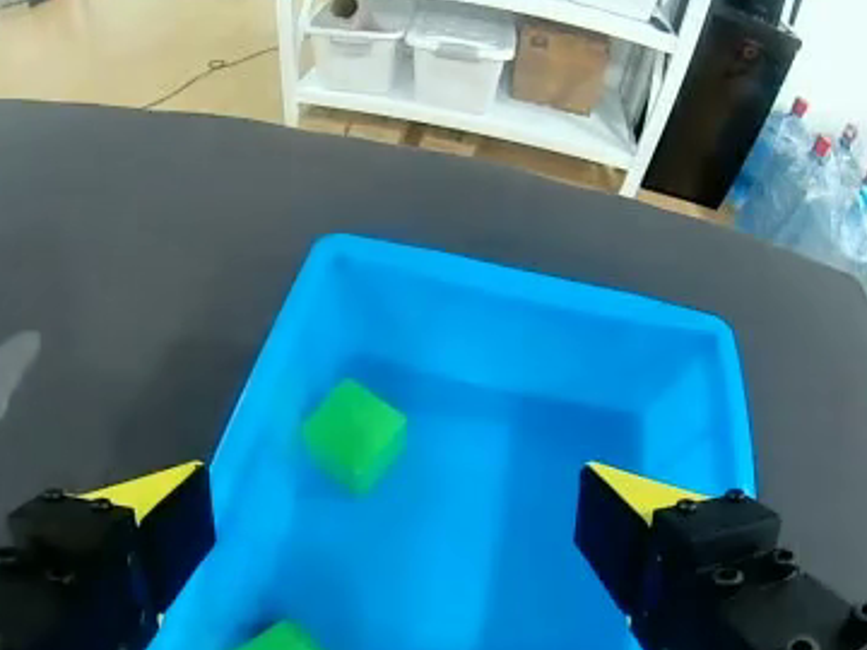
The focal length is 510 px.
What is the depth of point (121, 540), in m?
0.060
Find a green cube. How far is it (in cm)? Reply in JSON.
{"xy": [352, 432], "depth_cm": 18.0}
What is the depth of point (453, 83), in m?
1.337
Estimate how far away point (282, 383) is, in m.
0.161
